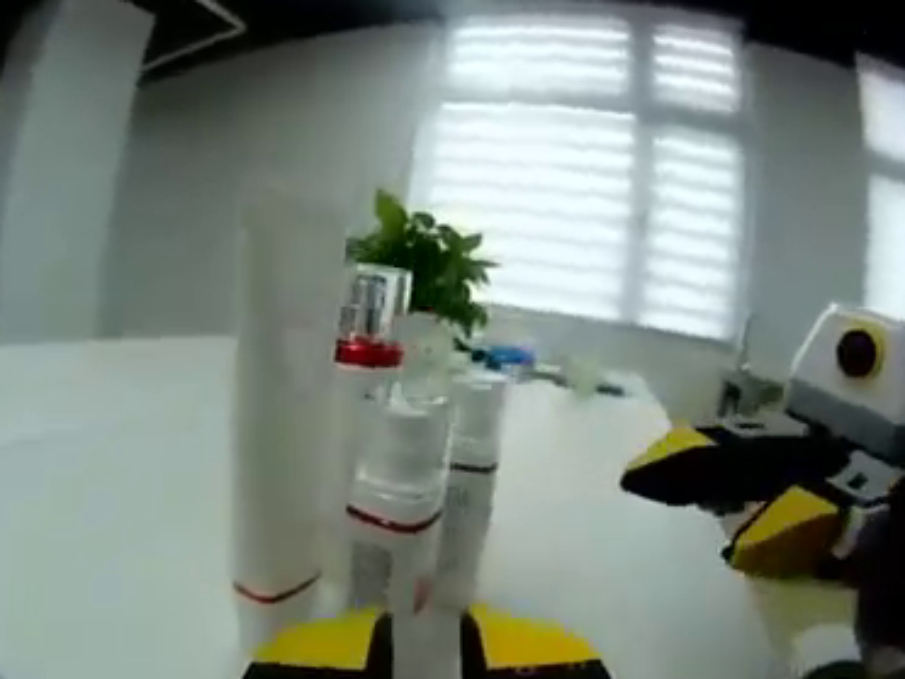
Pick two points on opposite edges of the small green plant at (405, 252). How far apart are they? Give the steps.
Real size: about 27.8 cm
Edge pixels: (366, 233), (478, 287)
Size in pixels = sqrt((478 - 366)^2 + (287 - 233)^2) = 124 px
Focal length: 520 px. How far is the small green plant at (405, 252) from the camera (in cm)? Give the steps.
Distance = focal length * real size / size in pixels = 520 * 27.8 / 124 = 116.6 cm
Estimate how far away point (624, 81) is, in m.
2.233
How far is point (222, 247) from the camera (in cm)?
307.0
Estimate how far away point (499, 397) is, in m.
0.236
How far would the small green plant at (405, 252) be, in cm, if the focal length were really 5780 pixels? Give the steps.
Distance = focal length * real size / size in pixels = 5780 * 27.8 / 124 = 1295.8 cm
